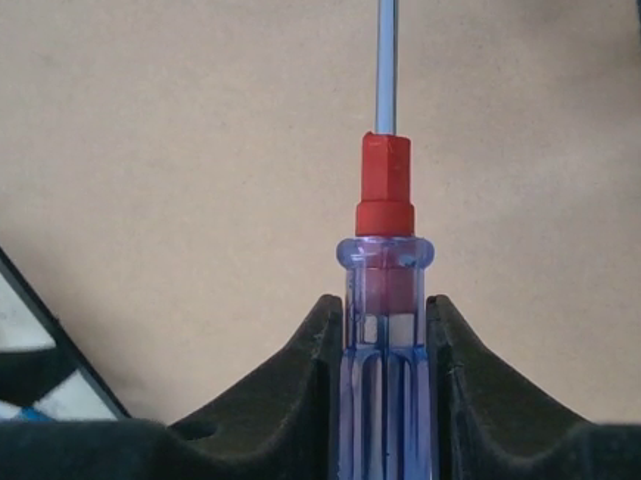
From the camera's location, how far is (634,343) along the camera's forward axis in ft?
0.727

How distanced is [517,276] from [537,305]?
0.047 feet

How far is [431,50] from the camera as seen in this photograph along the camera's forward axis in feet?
0.645

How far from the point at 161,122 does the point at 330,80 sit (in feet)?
0.302

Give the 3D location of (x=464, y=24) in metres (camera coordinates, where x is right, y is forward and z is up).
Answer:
(0.043, 0.185, 0.064)

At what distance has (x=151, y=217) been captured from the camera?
0.330 meters

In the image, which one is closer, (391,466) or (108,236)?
(391,466)

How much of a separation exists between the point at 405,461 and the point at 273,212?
17.9 centimetres

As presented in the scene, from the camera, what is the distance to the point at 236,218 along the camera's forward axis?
0.972 feet

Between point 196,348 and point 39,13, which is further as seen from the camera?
point 196,348

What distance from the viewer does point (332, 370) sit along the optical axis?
0.097 meters

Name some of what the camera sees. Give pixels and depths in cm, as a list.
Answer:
- screwdriver (388, 246): 12.5 cm
- board (201, 127): 26.9 cm

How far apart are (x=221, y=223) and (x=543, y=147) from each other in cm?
15.9

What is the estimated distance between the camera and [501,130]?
19.9cm

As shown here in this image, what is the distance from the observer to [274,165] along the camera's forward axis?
26.2 centimetres

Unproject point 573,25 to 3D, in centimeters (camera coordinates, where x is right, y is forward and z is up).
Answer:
(6.9, 16.7, 5.9)

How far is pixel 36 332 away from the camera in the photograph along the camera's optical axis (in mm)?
569

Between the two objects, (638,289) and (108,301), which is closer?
(638,289)
